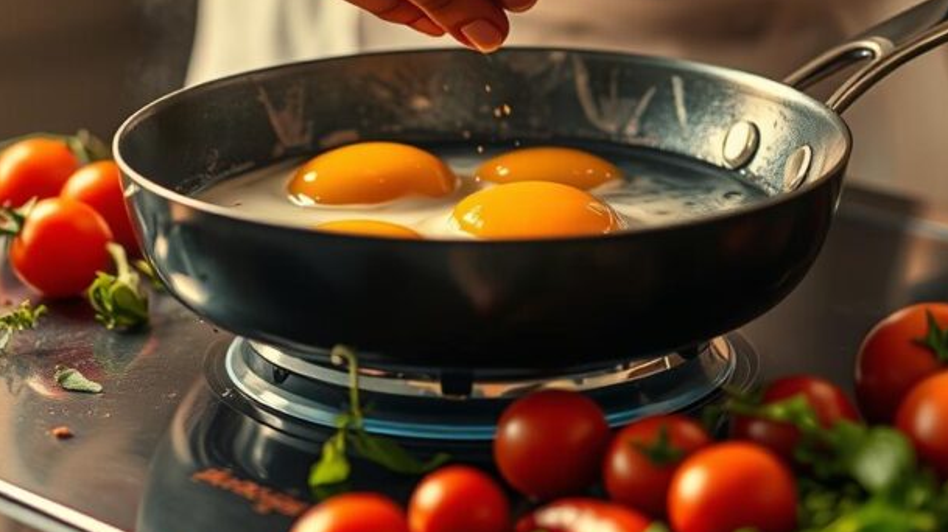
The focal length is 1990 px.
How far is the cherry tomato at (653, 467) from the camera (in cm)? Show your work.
Edge pixels: (680, 415), (622, 504)
Actual size ≈ 3.8 cm
Apparent size = √((680 - 622)² + (504 - 415)²) = 106 px
Distance from the camera = focal length · actual size / apparent size = 1990 · 3.8 / 106 = 71.3 cm
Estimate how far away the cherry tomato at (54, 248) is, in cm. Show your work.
Edge pixels: (9, 242), (112, 242)
Actual size ≈ 5.1 cm
Apparent size = 112 - 9 = 103 px
Distance from the camera = focal length · actual size / apparent size = 1990 · 5.1 / 103 = 98.5 cm
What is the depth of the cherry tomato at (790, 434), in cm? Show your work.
Edge pixels: (743, 441), (835, 384)
Actual size ≈ 4.1 cm
Apparent size = √((835 - 743)² + (441 - 384)²) = 108 px
Distance from the camera = focal length · actual size / apparent size = 1990 · 4.1 / 108 = 75.5 cm
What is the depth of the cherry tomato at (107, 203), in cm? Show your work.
Edge pixels: (63, 186), (140, 253)
Actual size ≈ 5.4 cm
Apparent size = √((140 - 63)² + (253 - 186)²) = 102 px
Distance from the camera = focal length · actual size / apparent size = 1990 · 5.4 / 102 = 105.4 cm
